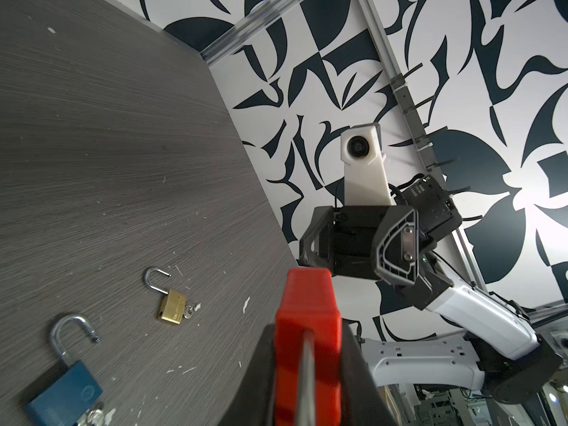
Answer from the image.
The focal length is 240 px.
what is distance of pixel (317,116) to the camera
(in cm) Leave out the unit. 67.8
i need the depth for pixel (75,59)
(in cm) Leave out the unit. 33.6
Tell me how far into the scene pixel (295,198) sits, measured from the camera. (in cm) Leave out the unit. 75.0
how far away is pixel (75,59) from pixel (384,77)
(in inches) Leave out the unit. 24.7
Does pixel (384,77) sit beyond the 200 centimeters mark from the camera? No
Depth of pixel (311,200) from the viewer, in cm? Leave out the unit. 73.4
